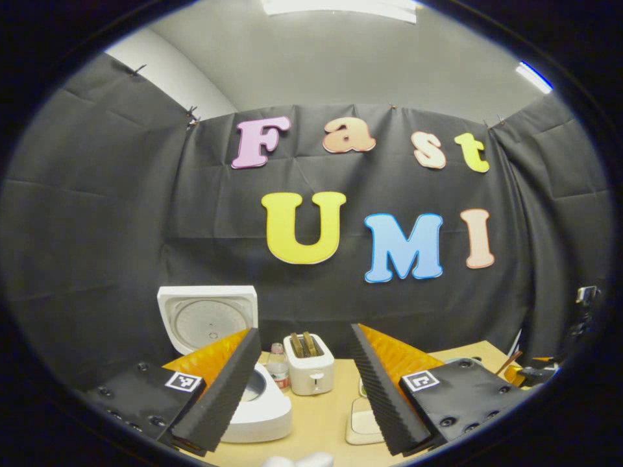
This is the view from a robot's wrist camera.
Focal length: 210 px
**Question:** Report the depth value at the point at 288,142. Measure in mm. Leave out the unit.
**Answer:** 958

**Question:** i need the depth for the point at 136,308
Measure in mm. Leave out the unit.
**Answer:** 624

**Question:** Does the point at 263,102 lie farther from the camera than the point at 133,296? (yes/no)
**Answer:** yes

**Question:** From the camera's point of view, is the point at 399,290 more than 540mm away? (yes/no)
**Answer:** yes

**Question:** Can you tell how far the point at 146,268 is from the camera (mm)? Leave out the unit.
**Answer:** 740

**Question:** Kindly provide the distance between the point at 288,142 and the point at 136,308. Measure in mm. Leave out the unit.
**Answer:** 1181

